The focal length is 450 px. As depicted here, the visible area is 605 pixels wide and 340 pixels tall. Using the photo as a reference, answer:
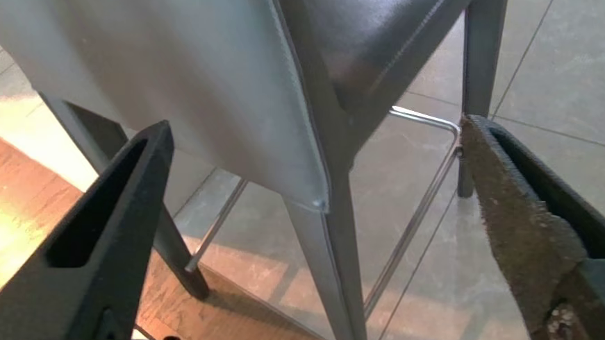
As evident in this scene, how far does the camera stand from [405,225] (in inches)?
34.85

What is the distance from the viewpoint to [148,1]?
0.218 metres

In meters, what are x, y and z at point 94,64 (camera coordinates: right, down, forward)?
(-0.155, -0.079, 0.324)

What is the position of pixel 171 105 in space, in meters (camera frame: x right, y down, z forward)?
(-0.090, -0.044, 0.300)

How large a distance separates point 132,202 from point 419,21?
315mm

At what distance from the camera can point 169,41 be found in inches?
9.31

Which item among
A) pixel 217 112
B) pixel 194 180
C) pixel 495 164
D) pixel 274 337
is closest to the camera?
pixel 495 164

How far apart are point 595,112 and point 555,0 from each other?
41.9 cm

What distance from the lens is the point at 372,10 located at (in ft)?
1.156

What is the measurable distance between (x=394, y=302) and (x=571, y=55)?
757mm

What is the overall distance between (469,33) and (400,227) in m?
0.418

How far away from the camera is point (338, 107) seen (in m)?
0.285

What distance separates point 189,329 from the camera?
0.835 meters

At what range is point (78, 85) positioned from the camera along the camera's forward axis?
1.242ft

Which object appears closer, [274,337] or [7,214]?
[274,337]

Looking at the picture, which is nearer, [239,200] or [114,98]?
[114,98]

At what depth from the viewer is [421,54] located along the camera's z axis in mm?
370

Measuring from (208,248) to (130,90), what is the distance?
25.41 inches

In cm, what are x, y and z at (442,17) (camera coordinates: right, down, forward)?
(11.9, -13.1, 38.0)

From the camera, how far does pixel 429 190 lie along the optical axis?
36.21 inches

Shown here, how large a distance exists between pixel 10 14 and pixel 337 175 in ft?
0.960

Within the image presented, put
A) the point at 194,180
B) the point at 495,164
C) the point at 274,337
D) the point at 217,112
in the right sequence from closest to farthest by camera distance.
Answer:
the point at 495,164
the point at 217,112
the point at 274,337
the point at 194,180
